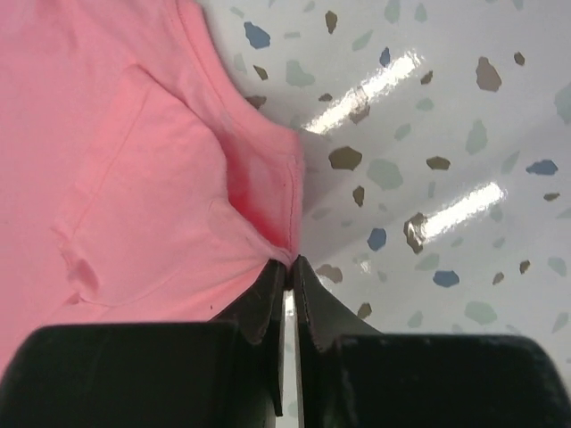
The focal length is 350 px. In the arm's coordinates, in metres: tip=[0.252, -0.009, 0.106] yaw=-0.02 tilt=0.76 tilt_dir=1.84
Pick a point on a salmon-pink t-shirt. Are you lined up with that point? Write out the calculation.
Salmon-pink t-shirt: at (152, 191)
Going straight down, the gripper lands at: (328, 224)
Error right in the picture ~ -0.131 m
Error up in the picture ~ 0.021 m
Picture right, in the arm's axes = (cos(yaw), sin(yaw)) = (cos(-0.02), sin(-0.02)) = (1.000, -0.020)
Picture up, in the arm's axes = (-sin(yaw), cos(yaw)) = (0.020, 1.000)
Move = error right * picture right + error up * picture up = -0.131 * (1.000, -0.020) + 0.021 * (0.020, 1.000) = (-0.131, 0.024) m
New position = tip + move = (0.252, -0.009) + (-0.131, 0.024) = (0.121, 0.015) m
Distance to move = sqrt((-0.131)**2 + 0.024**2) = 0.133 m
Lined up (within 0.02 m)? 0.133 >= 0.02, so no
